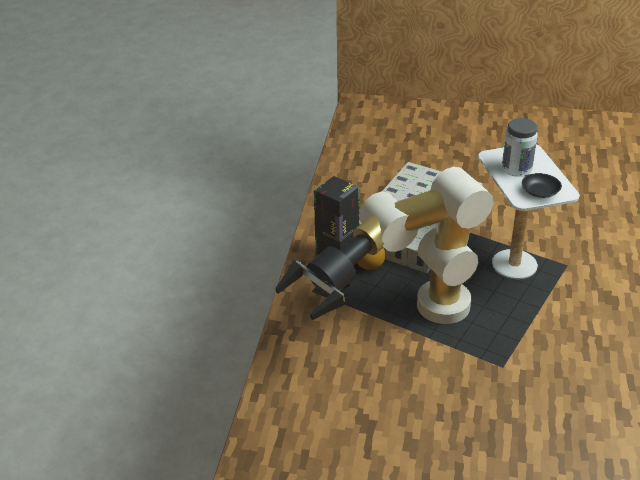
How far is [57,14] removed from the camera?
4.63 m

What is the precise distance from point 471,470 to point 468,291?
44.2 cm

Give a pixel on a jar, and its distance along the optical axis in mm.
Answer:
(519, 147), 1839 mm

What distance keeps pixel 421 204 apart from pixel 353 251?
16.2 centimetres

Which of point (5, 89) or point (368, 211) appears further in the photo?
point (5, 89)

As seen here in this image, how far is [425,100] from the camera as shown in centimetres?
264.2

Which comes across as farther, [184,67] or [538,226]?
[184,67]

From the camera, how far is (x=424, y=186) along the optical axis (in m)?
2.20

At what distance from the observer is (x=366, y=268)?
6.646 feet

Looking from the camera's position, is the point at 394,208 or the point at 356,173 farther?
the point at 356,173

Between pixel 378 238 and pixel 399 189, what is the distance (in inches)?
17.03

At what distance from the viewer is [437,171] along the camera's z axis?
88.71 inches

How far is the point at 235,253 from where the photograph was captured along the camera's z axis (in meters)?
3.08

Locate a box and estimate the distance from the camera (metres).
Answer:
[335,213], 1.950 metres

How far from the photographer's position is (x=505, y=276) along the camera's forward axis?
2013 millimetres

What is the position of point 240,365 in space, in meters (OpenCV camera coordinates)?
(-0.233, 0.368, 2.666)

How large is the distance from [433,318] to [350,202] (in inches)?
12.01

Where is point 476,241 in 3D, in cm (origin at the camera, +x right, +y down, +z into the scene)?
(36.5, 0.4, 212.0)

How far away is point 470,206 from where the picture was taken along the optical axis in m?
1.74
